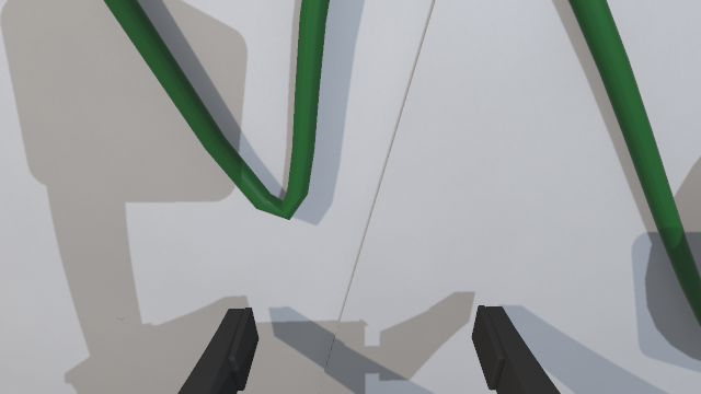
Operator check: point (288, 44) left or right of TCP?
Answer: left
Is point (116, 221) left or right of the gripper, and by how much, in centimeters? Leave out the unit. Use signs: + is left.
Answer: +6.4
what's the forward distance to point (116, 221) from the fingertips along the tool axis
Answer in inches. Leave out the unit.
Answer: 0.2
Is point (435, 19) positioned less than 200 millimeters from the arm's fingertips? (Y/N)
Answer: Y
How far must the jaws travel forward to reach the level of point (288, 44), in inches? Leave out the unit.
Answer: 0.3
